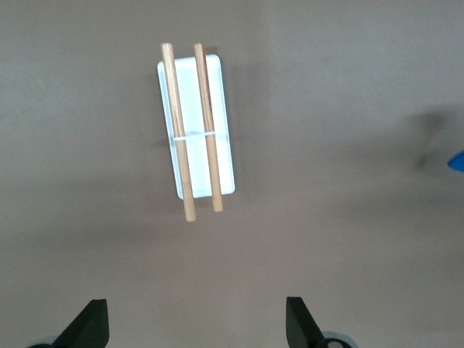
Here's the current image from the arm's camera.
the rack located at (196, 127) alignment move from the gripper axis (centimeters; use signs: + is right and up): -3, 14
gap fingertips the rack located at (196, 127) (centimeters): 38
